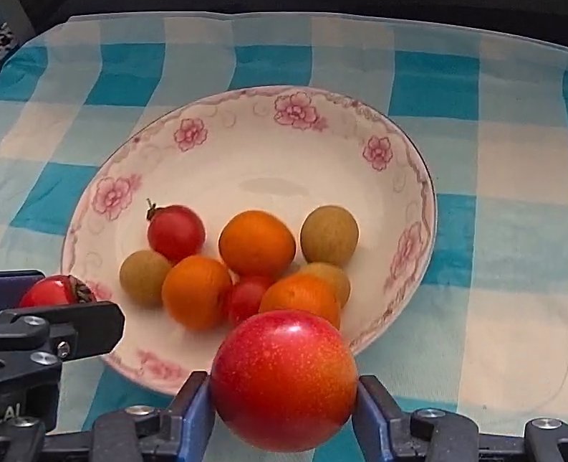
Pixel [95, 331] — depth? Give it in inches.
approximately 6.3 inches
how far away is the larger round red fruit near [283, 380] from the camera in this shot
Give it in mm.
approximately 119 millimeters
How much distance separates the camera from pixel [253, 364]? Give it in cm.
approximately 12.2 centimeters
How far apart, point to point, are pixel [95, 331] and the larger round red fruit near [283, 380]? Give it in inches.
approximately 2.9 inches
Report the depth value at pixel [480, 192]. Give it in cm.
approximately 26.7 centimeters
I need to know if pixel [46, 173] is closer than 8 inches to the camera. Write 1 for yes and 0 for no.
0
